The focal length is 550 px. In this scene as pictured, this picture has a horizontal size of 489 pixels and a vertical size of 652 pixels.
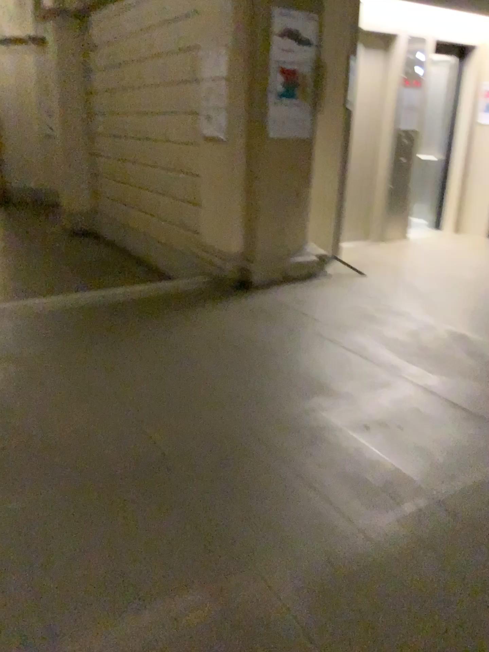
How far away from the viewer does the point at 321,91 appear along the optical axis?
4.73m

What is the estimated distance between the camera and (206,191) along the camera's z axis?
4.76 m

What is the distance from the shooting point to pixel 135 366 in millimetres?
3051

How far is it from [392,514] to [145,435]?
107cm

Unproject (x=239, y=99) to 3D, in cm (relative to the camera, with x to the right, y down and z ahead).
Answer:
(-3, -174, 434)

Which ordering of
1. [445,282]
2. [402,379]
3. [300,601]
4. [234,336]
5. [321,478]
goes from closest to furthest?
[300,601], [321,478], [402,379], [234,336], [445,282]

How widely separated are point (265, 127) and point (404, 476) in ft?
10.1

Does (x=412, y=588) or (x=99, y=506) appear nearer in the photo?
(x=412, y=588)

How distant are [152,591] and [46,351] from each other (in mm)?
1966

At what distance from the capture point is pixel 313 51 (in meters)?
4.41

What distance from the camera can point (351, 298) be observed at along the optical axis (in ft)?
14.4

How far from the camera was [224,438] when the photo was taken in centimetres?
239

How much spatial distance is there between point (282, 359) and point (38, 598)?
6.29 feet

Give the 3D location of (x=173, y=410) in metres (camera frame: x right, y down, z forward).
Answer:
(-0.33, 0.43, 2.60)

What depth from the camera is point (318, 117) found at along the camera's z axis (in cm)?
480

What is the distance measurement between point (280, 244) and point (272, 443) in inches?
105

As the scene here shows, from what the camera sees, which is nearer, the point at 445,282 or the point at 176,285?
the point at 176,285

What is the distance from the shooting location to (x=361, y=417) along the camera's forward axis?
2578 mm

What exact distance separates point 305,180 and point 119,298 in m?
1.87

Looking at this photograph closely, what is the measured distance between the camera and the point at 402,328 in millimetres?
3756

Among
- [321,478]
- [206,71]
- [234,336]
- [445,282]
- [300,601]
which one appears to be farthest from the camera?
[445,282]

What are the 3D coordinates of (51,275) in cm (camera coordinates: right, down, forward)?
(-168, -38, 477)

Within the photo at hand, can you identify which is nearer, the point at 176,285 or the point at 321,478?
the point at 321,478
